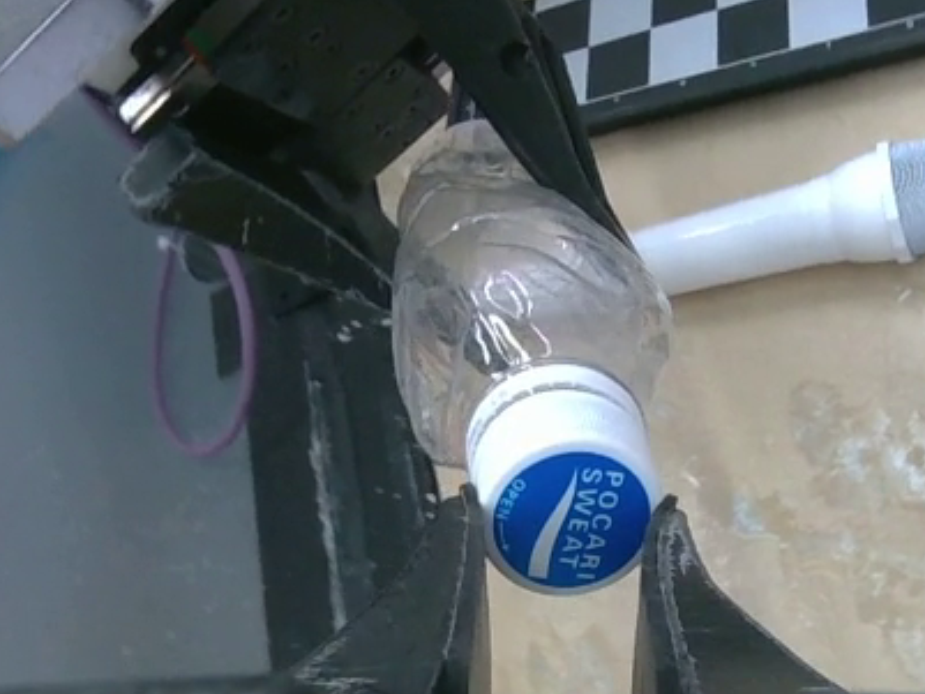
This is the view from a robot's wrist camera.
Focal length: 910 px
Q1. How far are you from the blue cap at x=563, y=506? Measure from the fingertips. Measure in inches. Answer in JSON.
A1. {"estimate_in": 0.5}

